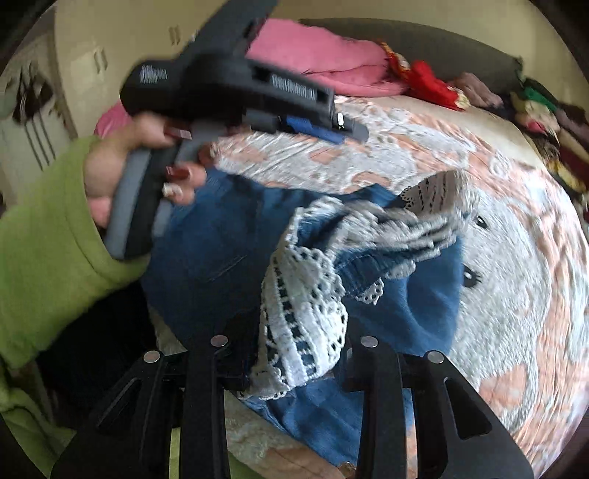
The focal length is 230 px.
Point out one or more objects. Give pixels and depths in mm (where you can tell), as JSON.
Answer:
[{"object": "blue denim pants", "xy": [228, 251], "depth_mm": 199}, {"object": "green sleeve", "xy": [44, 251]}]

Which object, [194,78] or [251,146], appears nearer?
[194,78]

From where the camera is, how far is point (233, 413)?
134 mm

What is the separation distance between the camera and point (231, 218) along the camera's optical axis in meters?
0.222

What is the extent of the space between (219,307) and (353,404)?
4.86 inches

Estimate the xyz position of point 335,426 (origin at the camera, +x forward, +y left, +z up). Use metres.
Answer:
(0.108, -0.028, -0.119)

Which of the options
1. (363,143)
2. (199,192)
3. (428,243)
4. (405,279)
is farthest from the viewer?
(363,143)

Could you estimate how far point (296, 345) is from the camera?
0.069 metres

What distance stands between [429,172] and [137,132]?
34.8 cm

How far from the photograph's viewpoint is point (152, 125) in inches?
3.88

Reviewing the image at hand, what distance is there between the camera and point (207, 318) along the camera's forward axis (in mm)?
162

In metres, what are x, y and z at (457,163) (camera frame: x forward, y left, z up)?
(0.310, -0.299, 0.143)

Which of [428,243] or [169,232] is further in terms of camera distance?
[169,232]

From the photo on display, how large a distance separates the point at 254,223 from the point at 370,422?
191 millimetres

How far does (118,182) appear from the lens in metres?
0.107

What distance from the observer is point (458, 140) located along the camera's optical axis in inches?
15.60

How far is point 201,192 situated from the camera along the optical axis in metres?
0.237
